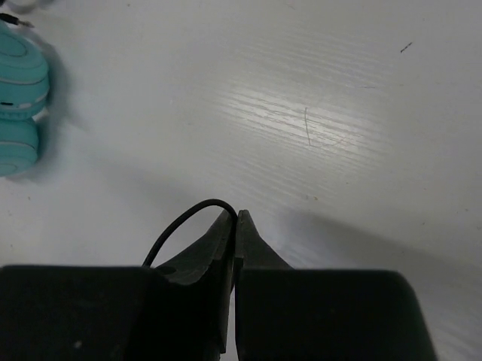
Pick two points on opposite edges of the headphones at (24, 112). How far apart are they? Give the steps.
True size ≈ 12.5 cm
Edge pixels: (24, 39), (24, 170)
Apparent size = 170 - 39 = 131 px
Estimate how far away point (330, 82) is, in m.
0.165
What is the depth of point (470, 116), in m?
0.135
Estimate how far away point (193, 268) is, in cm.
7.6
